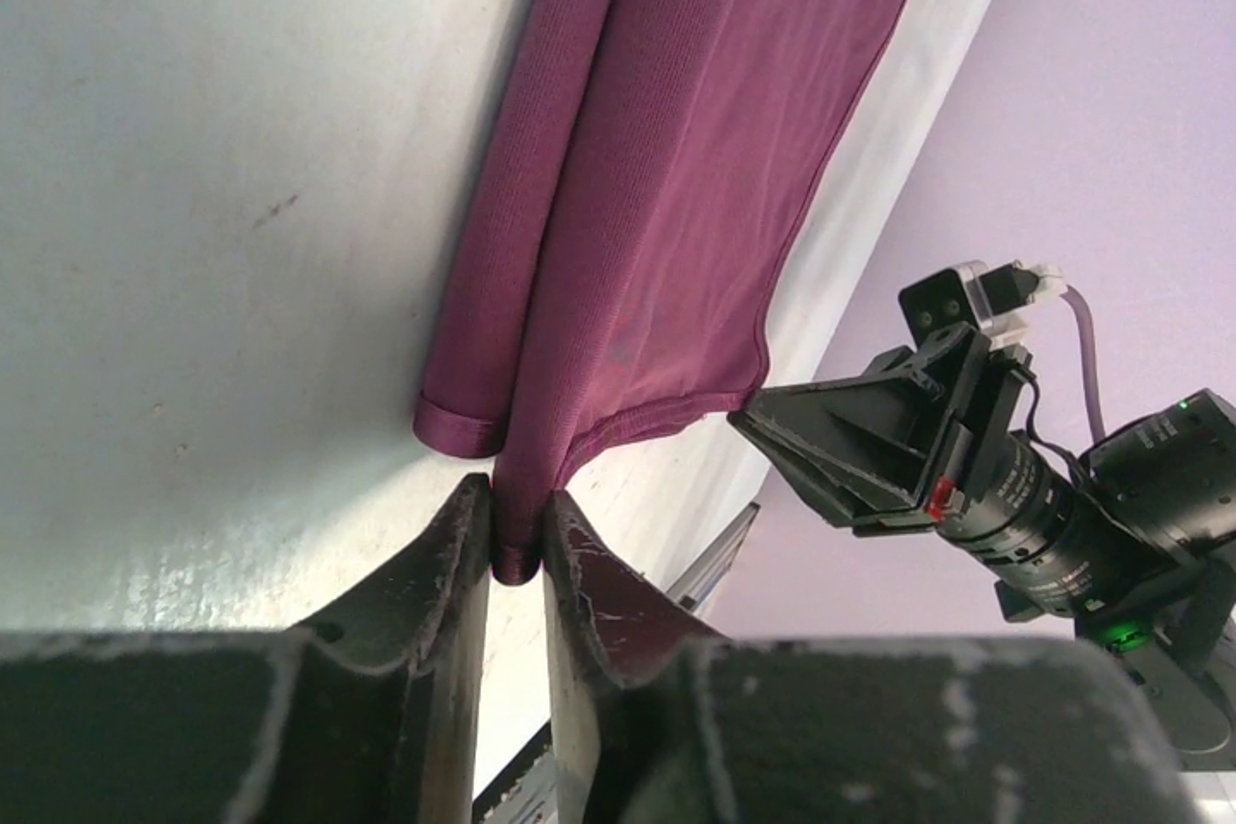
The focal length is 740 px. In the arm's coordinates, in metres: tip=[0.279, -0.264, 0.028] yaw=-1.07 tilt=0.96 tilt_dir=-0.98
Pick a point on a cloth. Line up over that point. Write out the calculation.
Cloth: pixel (678, 102)
Spot straight below the gripper: (438, 460)
Error right in the picture ≈ 0.047 m
Error up in the picture ≈ 0.065 m
Picture right, in the arm's axes = (cos(yaw), sin(yaw)) = (cos(-1.07), sin(-1.07)) = (0.480, -0.877)
Picture up, in the arm's axes = (-sin(yaw), cos(yaw)) = (0.877, 0.480)
Move = error right · picture right + error up · picture up = 0.047 · (0.480, -0.877) + 0.065 · (0.877, 0.480) = (0.080, -0.010) m
Target = tip + move = (0.279, -0.264) + (0.080, -0.010) = (0.359, -0.274) m
Distance to move = √(0.080² + (-0.010)²) = 0.081 m
Lined up already (within 0.02 m)? 0.081 ≥ 0.02, so no
